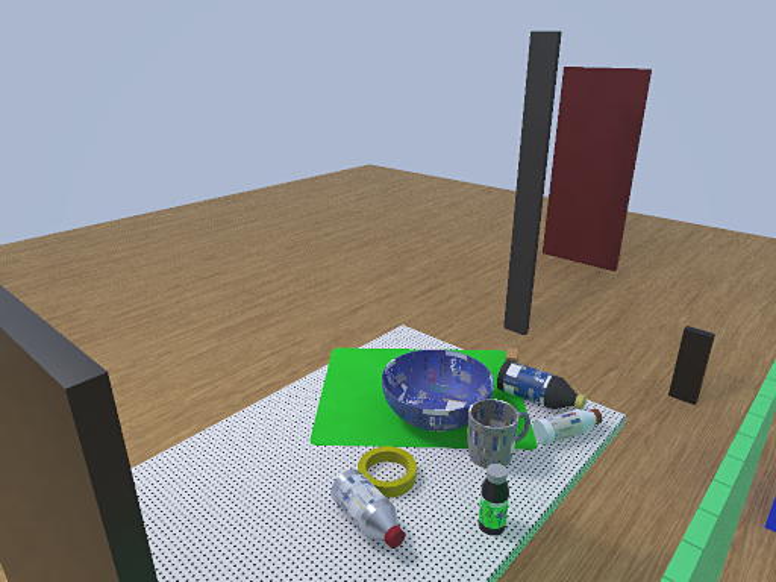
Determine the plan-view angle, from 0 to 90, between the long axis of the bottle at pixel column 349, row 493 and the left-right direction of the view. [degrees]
53 degrees
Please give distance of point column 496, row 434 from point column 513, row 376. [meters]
0.237 meters
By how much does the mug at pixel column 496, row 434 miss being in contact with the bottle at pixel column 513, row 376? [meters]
0.116 meters
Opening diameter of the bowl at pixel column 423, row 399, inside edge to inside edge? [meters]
0.219 meters
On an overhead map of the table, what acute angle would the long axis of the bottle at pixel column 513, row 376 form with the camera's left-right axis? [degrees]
37 degrees
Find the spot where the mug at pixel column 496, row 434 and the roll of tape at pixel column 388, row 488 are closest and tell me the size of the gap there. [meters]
0.104 meters
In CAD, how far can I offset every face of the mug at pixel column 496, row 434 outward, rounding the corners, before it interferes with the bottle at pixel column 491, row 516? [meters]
0.101 meters
